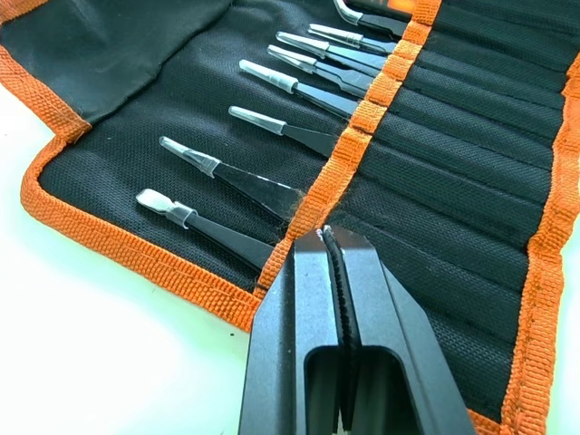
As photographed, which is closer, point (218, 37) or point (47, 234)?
point (47, 234)

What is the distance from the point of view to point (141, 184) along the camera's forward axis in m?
0.12

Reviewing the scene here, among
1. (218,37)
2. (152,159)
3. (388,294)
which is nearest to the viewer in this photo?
(388,294)

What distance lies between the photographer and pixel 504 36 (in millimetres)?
149

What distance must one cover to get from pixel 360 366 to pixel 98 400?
0.07m

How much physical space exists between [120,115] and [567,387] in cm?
16.5

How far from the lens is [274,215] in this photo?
0.368ft

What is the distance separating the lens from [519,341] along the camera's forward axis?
0.09 metres

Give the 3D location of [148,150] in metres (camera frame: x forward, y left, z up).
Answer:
(0.124, 0.050, 0.022)

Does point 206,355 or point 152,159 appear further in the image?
point 152,159

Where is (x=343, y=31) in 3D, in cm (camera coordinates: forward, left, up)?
(15.2, -2.4, 8.0)

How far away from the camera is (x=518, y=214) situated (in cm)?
11.0

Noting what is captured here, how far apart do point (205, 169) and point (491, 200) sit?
0.311 ft

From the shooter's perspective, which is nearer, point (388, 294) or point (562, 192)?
point (388, 294)

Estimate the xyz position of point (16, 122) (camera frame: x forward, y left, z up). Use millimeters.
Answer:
(133, 104, 35)

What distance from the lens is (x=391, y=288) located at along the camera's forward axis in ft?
0.23

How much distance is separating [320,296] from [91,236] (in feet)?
0.27

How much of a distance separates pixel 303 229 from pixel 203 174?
41 mm

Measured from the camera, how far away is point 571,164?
0.377 ft

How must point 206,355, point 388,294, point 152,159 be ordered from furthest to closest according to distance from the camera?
point 152,159, point 206,355, point 388,294

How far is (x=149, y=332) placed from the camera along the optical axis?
0.331ft

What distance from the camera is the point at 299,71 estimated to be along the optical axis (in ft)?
0.46

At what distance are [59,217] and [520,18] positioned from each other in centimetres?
19.8
